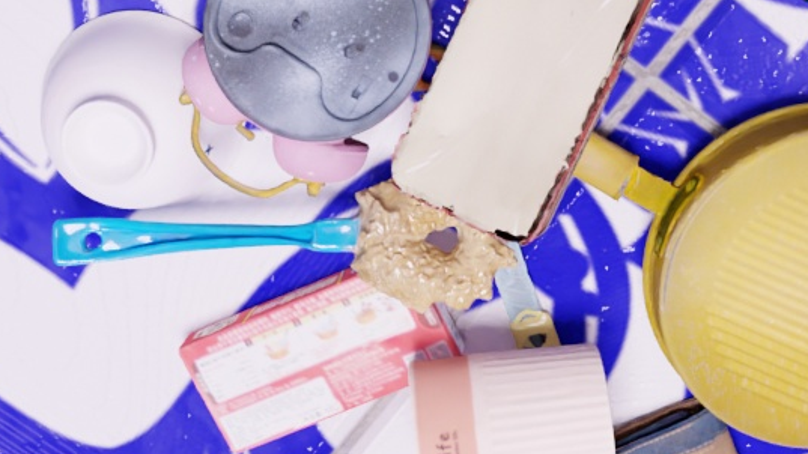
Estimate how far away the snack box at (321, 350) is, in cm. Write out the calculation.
Endpoints: (204, 402), (441, 309)
Real span ≈ 15.0 cm
Span in pixels = sqrt((441 - 204)^2 + (402 - 309)^2) = 255 px
Focal length ≈ 1380 px
Depth = focal length * real span / span in pixels = 1380 * 15.0 / 255 = 81.2 cm
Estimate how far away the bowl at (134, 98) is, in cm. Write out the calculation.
Endpoints: (123, 11), (123, 209)
Real span ≈ 10.9 cm
Span in pixels = 209 - 11 = 198 px
Depth = focal length * real span / span in pixels = 1380 * 10.9 / 198 = 76.0 cm
